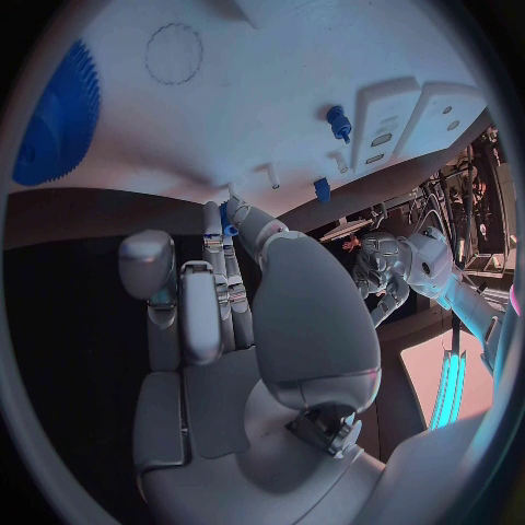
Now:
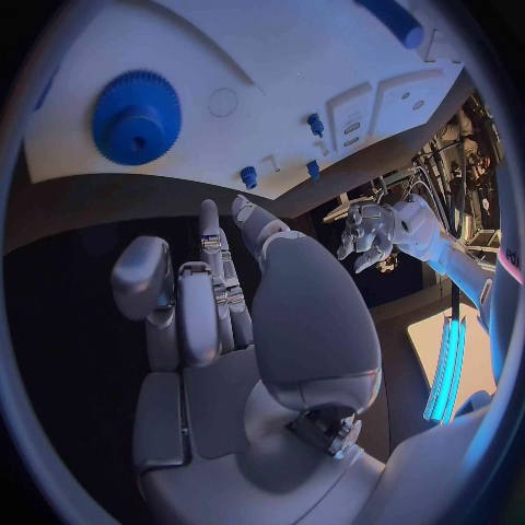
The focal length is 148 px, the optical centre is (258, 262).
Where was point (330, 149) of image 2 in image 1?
[349, 165]
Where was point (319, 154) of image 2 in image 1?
[334, 171]
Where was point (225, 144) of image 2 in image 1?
[191, 139]
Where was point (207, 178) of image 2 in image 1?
[172, 192]
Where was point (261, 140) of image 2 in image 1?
[253, 137]
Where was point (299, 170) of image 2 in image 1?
[303, 188]
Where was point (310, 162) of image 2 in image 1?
[318, 180]
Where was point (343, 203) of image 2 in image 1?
[341, 225]
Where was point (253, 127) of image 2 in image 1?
[237, 110]
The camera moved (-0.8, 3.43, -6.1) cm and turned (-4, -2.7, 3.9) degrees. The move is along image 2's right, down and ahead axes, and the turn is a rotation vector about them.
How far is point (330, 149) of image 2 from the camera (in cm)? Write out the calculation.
In image 1: (349, 165)
Lens distortion: too large to triangulate
Depth by eye ≈ 20.1 cm
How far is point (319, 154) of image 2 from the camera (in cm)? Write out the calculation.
In image 1: (334, 171)
Lens distortion: too large to triangulate
Depth by eye ≈ 21.3 cm
